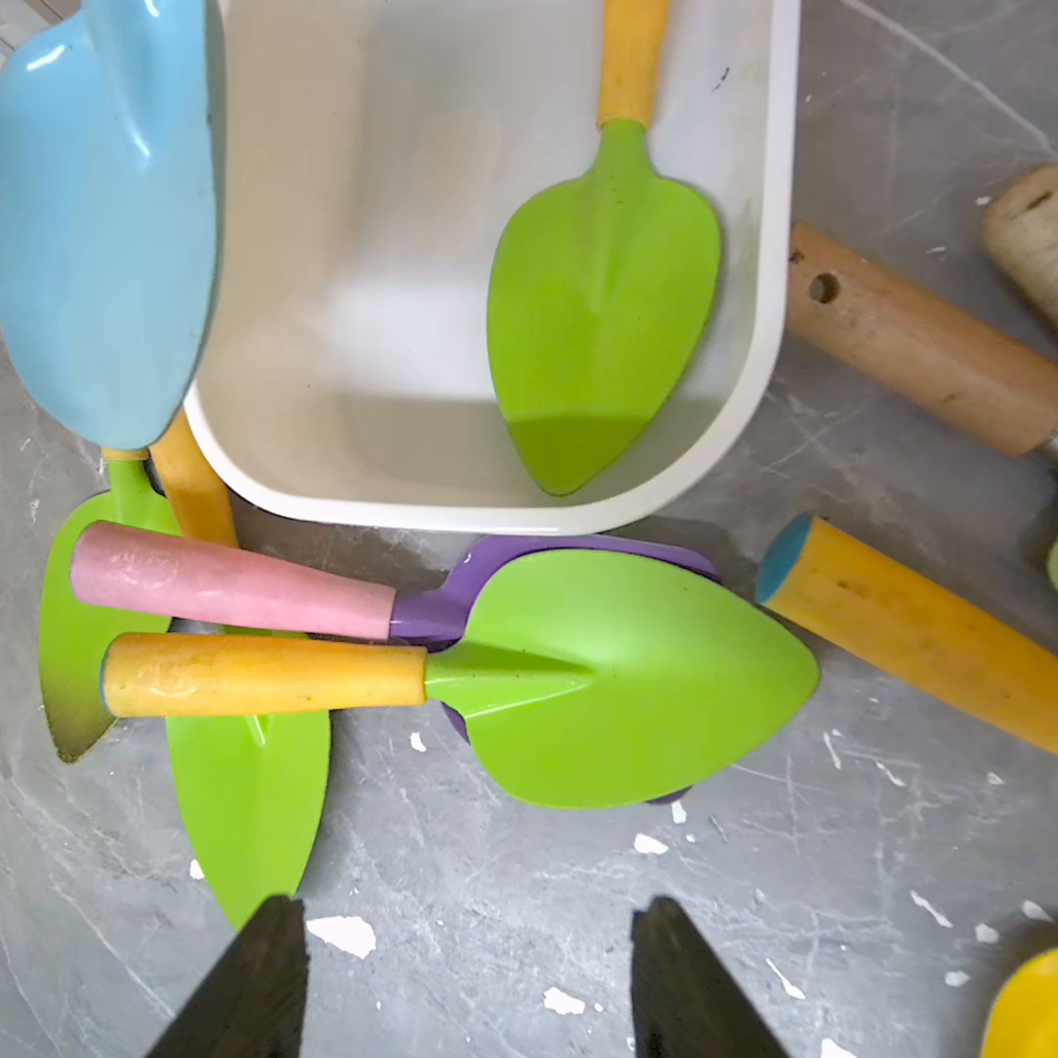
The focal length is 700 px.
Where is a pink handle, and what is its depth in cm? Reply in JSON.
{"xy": [137, 571], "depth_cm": 21.9}
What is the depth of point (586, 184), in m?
0.225
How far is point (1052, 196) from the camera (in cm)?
16.8
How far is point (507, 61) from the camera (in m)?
0.246
